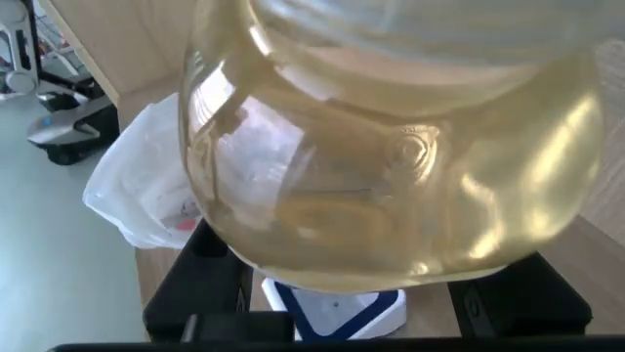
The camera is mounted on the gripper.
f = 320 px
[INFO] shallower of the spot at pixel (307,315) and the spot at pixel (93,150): the spot at pixel (307,315)
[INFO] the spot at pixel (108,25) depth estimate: 616 mm
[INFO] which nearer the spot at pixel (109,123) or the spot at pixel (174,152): the spot at pixel (174,152)
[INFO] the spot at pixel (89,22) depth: 599 mm
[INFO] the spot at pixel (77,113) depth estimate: 1628 mm
